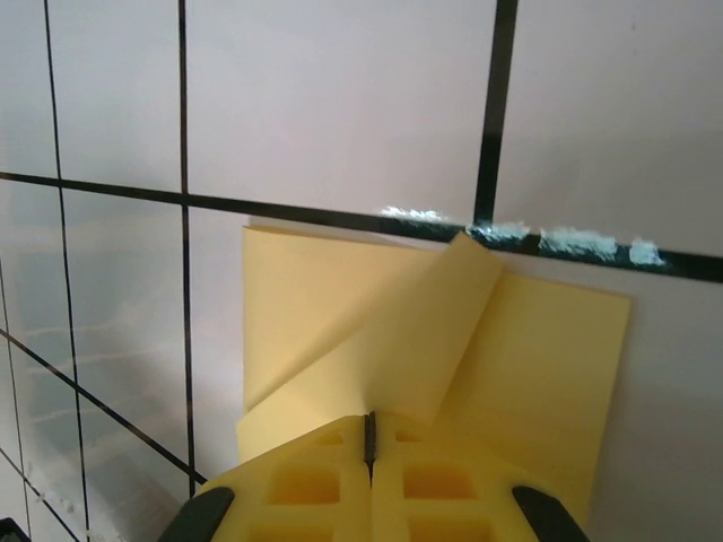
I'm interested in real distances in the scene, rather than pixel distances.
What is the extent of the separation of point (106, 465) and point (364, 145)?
207 mm

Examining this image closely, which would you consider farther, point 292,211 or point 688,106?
point 292,211

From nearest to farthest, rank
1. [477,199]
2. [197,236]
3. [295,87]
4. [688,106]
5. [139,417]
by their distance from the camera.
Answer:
[688,106] → [477,199] → [295,87] → [197,236] → [139,417]

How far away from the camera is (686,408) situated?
69mm

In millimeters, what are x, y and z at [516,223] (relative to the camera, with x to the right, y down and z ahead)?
(28, -10, 81)

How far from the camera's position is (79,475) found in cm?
23.7

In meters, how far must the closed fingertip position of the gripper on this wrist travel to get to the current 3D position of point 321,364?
0.03

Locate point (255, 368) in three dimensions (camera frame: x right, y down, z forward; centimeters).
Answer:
(-3.1, 2.8, 13.3)

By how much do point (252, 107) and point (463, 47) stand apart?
6.0 cm

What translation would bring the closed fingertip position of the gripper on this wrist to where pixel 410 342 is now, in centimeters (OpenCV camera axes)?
(0.9, -2.0, 0.4)

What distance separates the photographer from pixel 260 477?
6.7 centimetres

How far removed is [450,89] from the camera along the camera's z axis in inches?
3.36

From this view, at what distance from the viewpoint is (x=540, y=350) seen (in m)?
0.08

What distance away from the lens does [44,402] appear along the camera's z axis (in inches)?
10.04

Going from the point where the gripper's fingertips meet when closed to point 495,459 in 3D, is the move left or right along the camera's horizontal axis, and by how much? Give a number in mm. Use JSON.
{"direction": "right", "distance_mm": 19}

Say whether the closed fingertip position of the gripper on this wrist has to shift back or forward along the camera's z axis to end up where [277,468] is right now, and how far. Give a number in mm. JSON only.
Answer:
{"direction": "back", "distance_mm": 23}

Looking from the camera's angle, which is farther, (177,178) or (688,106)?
(177,178)

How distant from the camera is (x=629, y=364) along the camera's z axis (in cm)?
7.3

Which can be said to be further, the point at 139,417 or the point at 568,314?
the point at 139,417

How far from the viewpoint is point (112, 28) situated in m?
0.16

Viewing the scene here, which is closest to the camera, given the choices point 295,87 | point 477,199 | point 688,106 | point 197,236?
point 688,106

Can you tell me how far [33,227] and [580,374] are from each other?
0.26 metres

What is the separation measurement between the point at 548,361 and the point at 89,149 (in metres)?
0.19

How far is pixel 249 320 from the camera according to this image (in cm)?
13.1

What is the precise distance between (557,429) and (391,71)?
7.8 cm

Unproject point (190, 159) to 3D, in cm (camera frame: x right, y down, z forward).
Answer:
(-5.3, -3.6, 13.8)

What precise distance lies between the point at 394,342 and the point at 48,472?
0.918 ft
